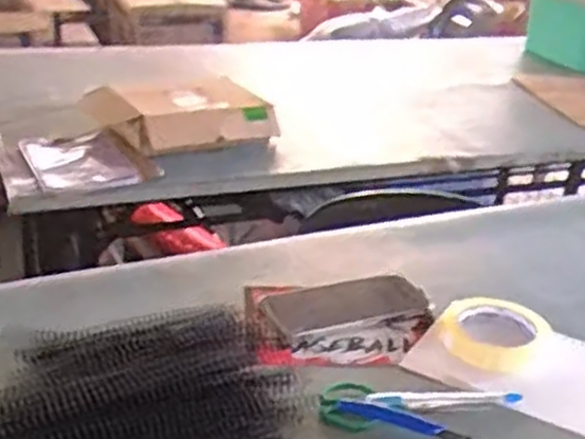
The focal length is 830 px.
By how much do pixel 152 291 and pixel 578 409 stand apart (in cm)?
45.8

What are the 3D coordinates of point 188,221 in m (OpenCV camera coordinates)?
(-0.206, 0.005, 1.662)

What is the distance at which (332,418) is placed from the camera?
2.322ft

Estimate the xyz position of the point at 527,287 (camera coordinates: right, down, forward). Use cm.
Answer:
(29.1, 8.4, 102.1)

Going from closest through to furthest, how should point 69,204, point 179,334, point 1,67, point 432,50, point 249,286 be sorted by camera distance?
point 179,334, point 249,286, point 69,204, point 1,67, point 432,50

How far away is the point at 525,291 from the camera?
3.334ft

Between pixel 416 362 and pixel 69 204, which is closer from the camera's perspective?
pixel 416 362

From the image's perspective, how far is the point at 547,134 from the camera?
6.856ft

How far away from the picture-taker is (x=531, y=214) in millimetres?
1121

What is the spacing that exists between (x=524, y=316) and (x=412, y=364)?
13.9 centimetres

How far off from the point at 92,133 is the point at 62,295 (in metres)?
0.791

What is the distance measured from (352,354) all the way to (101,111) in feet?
3.262

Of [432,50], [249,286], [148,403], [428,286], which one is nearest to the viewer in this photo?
[148,403]

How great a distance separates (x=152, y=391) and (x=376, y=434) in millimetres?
192

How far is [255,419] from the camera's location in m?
0.688

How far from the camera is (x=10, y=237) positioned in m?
1.610

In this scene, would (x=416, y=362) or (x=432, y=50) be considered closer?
(x=416, y=362)

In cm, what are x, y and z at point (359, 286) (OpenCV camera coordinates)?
(7.4, 7.4, 92.5)

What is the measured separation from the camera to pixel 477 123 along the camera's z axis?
212.6 centimetres

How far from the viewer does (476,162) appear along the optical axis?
5.775ft

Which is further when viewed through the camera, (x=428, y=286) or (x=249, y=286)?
(x=428, y=286)

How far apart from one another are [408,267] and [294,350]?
0.277 meters

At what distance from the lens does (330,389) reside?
0.741 metres
